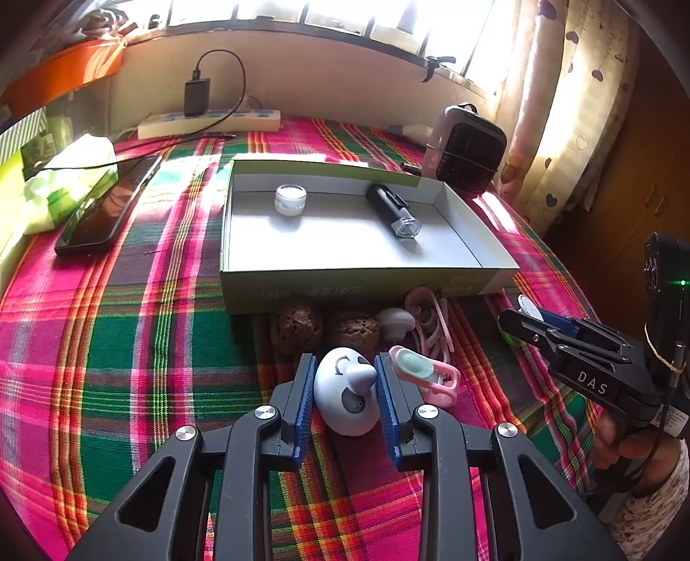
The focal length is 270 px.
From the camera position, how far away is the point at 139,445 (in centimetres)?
8.6

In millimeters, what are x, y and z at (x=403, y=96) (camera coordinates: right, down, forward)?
(136, -456, 483)

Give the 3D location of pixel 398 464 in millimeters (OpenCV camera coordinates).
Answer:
(15, 49, 65)

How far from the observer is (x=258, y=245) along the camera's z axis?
0.620ft

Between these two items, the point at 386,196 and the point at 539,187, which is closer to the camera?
the point at 386,196

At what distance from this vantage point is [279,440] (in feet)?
0.227

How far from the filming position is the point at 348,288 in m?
0.154

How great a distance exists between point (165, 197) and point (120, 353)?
0.538ft

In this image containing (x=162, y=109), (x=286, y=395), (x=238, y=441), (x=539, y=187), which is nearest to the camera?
(x=238, y=441)

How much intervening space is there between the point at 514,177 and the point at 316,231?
1.639 feet

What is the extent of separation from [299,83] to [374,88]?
166mm

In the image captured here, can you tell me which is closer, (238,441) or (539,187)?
(238,441)

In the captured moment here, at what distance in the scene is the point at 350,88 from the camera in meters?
0.450

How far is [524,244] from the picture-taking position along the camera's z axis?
346 mm

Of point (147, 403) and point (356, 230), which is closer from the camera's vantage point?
point (147, 403)

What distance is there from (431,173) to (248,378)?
35.2 cm

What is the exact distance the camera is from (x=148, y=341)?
122 mm

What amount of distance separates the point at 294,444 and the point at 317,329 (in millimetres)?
69

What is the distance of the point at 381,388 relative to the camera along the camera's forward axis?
0.314ft

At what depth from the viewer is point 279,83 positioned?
15.90 inches

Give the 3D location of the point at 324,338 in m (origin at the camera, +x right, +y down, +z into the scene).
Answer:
(-0.011, 0.024, 0.141)

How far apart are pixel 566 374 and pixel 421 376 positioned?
9.0 centimetres

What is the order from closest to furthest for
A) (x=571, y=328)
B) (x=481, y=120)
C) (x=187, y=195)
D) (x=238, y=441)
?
(x=238, y=441) → (x=571, y=328) → (x=187, y=195) → (x=481, y=120)
